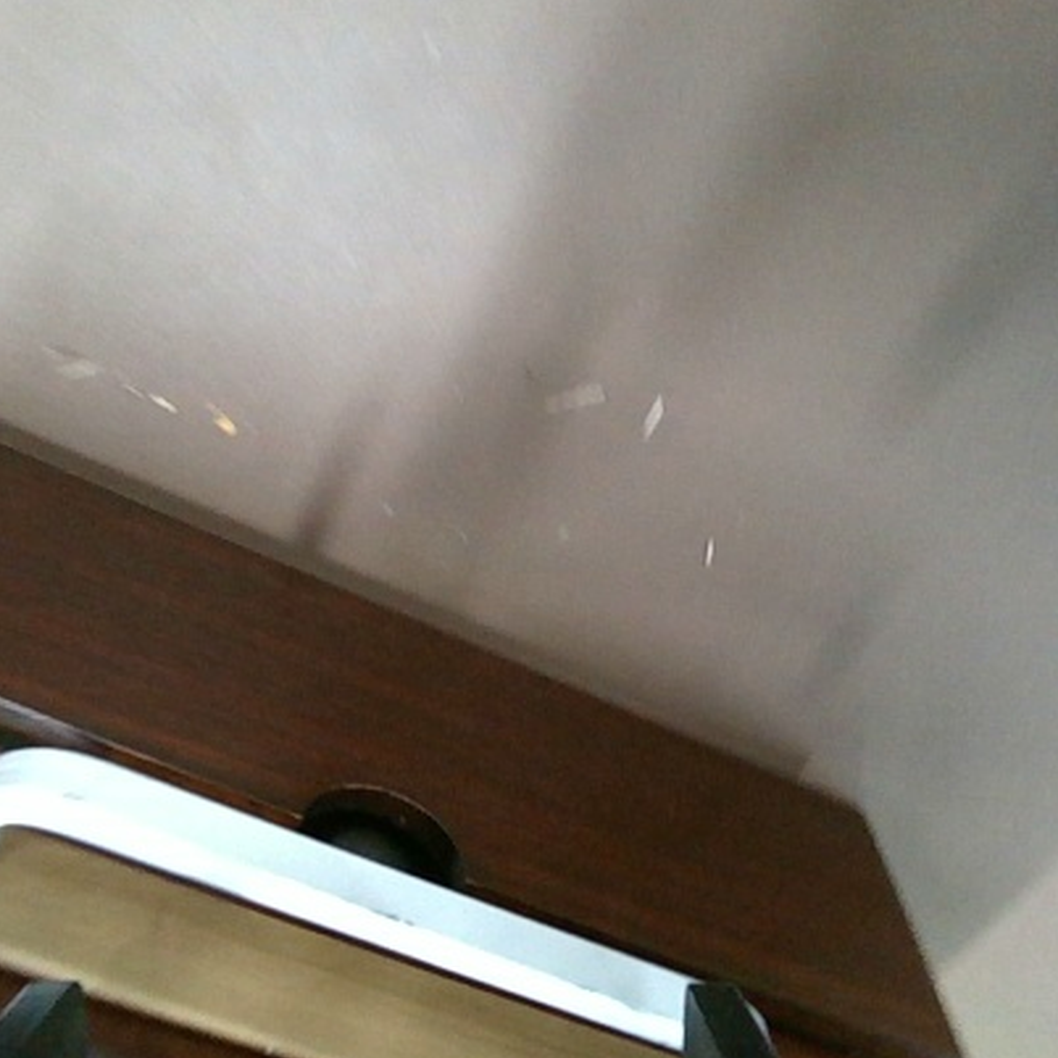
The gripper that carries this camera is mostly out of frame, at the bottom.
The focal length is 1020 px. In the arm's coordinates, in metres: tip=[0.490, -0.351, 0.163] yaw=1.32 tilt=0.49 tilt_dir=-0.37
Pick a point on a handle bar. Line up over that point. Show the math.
Handle bar: at (311, 864)
Going straight down, the gripper lands at: (397, 923)
Offset right in the picture ~ -0.016 m
Offset up in the picture ~ 0.008 m
Picture right, in the arm's axes = (cos(yaw), sin(yaw)) = (cos(1.32), sin(1.32)) = (0.248, 0.969)
Picture up, in the arm's axes = (-sin(yaw), cos(yaw)) = (-0.969, 0.248)
Move = offset right * picture right + offset up * picture up = -0.016 * (0.248, 0.969) + 0.008 * (-0.969, 0.248) = (-0.012, -0.014) m
Goal = tip + move = (0.490, -0.351) + (-0.012, -0.014) = (0.478, -0.365) m
Length of the move = sqrt((-0.012)**2 + (-0.014)**2) = 0.018 m
Lined up before the move (within 0.02 m)? 0.018 < 0.02, so yes
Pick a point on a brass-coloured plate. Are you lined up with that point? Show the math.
Brass-coloured plate: at (203, 956)
Going straight down, the gripper lands at: (397, 923)
Offset right in the picture ~ -0.037 m
Offset up in the picture ~ -0.014 m
Picture right, in the arm's axes = (cos(yaw), sin(yaw)) = (cos(1.32), sin(1.32)) = (0.248, 0.969)
Picture up, in the arm's axes = (-sin(yaw), cos(yaw)) = (-0.969, 0.248)
Move = offset right * picture right + offset up * picture up = -0.037 * (0.248, 0.969) + (-0.014) * (-0.969, 0.248) = (0.004, -0.039) m
Goal = tip + move = (0.490, -0.351) + (0.004, -0.039) = (0.494, -0.390) m
Length of the move = sqrt(0.004**2 + (-0.039)**2) = 0.039 m
Lined up (within 0.02 m)? 0.039 >= 0.02, so no
